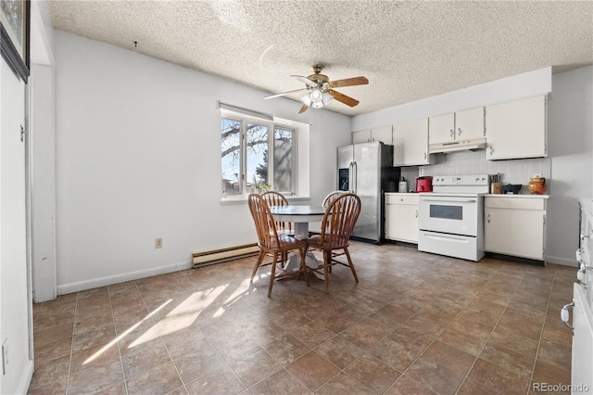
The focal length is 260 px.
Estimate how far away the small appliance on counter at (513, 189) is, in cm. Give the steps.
Edge pixels: (502, 188), (521, 189)
Physical size ≈ 26.1 cm
Size in pixels = √((521 − 502)² + (189 − 188)²) = 19 px
Distance = focal length × physical size ÷ size in pixels = 260 × 26.1 ÷ 19 = 357.2 cm
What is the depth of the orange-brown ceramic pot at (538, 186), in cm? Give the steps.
Edge pixels: (527, 185), (546, 185)
Physical size ≈ 24.6 cm
Size in pixels = 546 − 527 = 19 px
Distance = focal length × physical size ÷ size in pixels = 260 × 24.6 ÷ 19 = 336.6 cm
